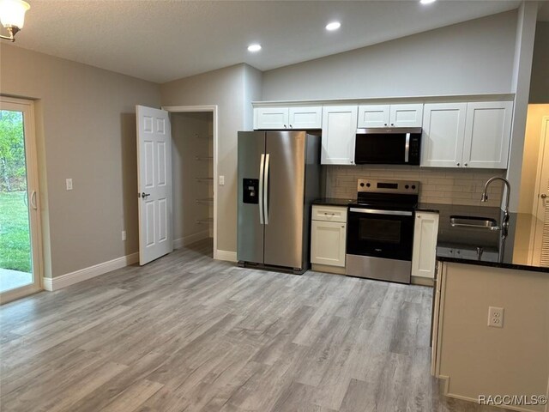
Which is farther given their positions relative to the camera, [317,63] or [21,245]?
[317,63]

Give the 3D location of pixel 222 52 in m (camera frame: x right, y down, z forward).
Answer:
(-0.60, -1.78, 4.34)

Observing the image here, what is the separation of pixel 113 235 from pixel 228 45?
270 centimetres

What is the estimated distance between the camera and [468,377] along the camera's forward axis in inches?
89.4

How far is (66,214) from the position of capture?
408cm

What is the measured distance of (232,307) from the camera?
11.9ft

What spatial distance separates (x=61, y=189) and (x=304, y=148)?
2722 millimetres

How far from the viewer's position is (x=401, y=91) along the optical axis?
187 inches

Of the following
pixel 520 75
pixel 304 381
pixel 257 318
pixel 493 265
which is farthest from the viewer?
pixel 520 75

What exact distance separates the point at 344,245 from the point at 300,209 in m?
0.70

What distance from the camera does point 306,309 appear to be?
3619 millimetres

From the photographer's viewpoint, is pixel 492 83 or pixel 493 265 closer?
pixel 493 265

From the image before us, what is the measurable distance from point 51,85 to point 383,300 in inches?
161

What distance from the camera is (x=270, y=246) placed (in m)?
4.75

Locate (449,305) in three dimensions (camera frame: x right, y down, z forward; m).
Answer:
(1.05, 0.60, 2.25)

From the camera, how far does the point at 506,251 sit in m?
2.27

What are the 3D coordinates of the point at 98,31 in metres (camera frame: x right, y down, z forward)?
(-1.61, -1.59, 3.40)

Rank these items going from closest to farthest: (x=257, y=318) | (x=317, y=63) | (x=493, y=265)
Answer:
(x=493, y=265)
(x=257, y=318)
(x=317, y=63)

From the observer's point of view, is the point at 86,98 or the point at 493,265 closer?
the point at 493,265

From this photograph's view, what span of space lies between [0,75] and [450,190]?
4927 millimetres

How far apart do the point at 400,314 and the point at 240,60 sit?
352 cm

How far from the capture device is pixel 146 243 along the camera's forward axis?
4.91 m

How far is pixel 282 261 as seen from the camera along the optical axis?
15.5 ft
